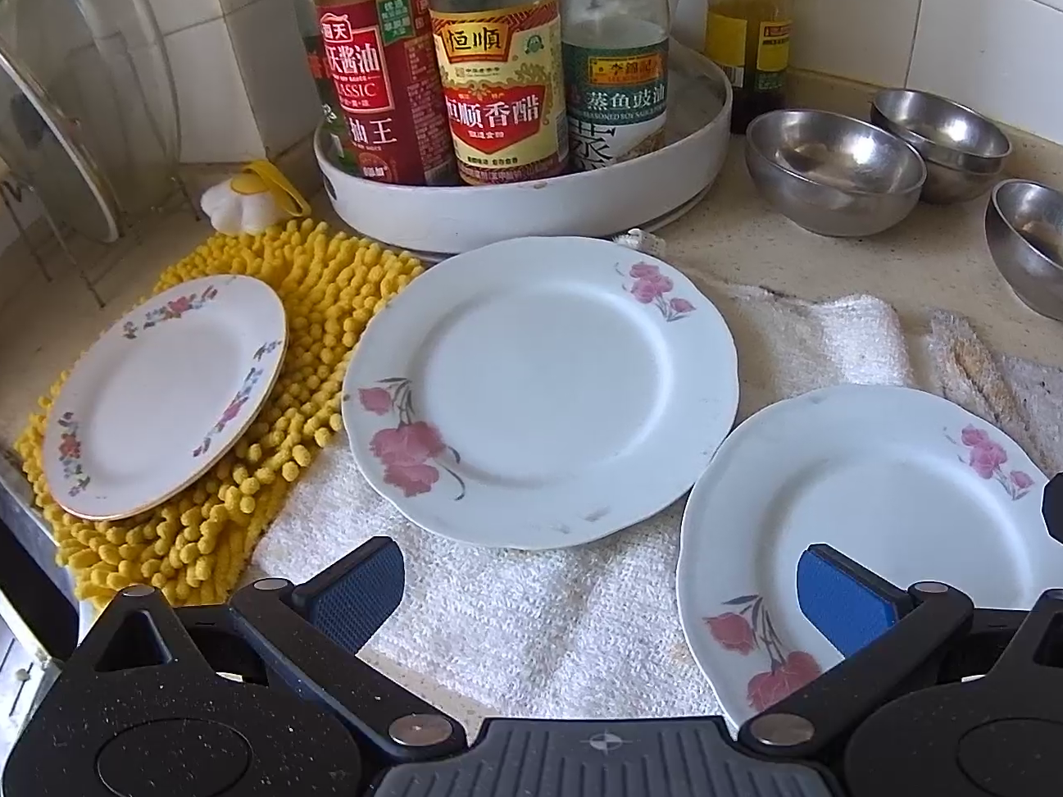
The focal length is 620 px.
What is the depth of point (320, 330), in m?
0.295
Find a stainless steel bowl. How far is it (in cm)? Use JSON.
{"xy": [841, 198], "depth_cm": 30.8}
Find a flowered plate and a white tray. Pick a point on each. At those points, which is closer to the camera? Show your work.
Flowered plate: pixel (545, 390), depth ≈ 26.7 cm
White tray: pixel (440, 220), depth ≈ 31.1 cm
Compare the depths: 26.7 < 31.1
Answer: flowered plate
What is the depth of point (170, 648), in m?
0.067
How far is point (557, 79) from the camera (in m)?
0.277
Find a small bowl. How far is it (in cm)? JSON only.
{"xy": [964, 138], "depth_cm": 37.7}
